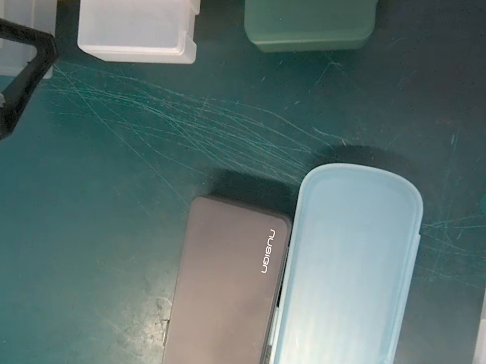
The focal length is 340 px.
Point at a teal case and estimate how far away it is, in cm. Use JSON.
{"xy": [354, 240], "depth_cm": 21.1}
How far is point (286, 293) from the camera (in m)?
0.22
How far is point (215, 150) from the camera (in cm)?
24.6
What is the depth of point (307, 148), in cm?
22.9
